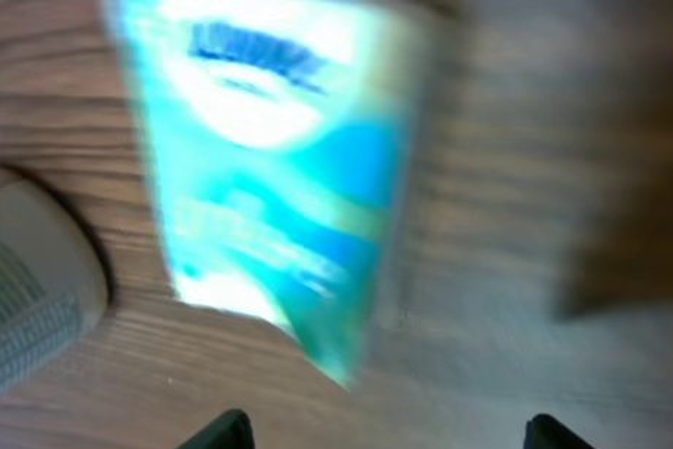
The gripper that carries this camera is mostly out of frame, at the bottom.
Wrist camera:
The arm's lateral step to align the jaws with the small packet is 2.3 centimeters to the left.
Looking down the gripper's axis, the fingertips are behind the small packet by 2.8 centimeters.
